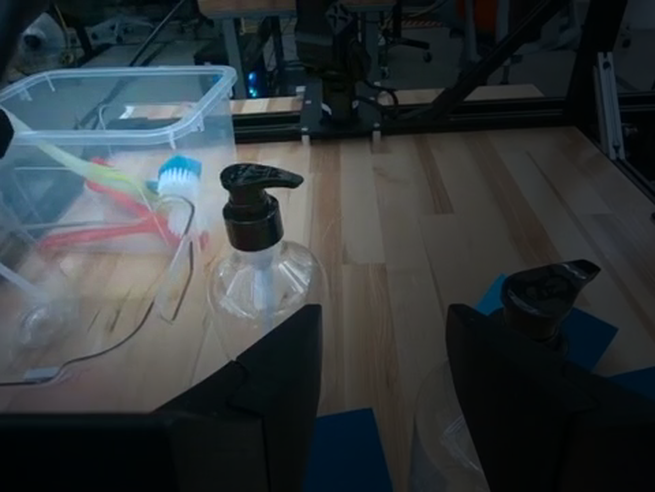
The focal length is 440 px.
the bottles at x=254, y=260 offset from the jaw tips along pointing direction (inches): 5.5
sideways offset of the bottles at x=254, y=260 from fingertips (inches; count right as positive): -2.5
